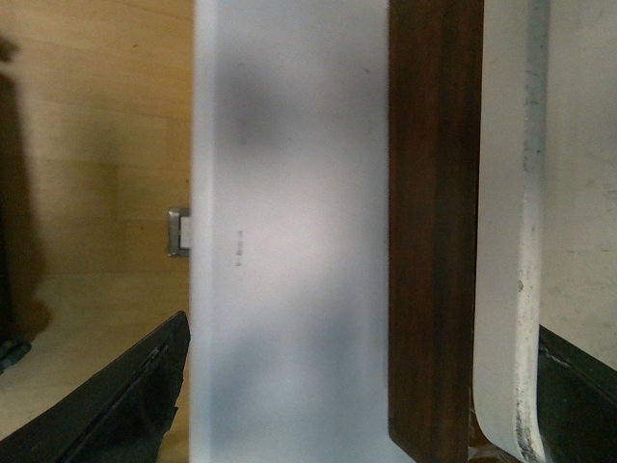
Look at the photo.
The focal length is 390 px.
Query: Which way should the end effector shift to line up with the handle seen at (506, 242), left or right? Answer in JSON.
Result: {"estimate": "right"}
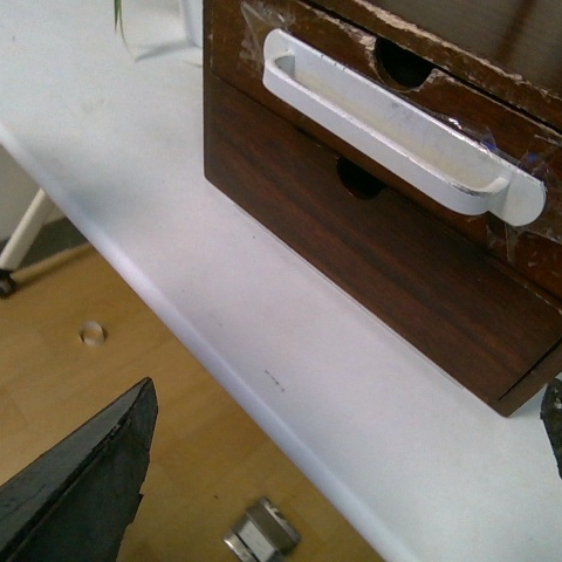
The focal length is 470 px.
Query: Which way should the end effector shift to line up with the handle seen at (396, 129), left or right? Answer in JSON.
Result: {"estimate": "right"}
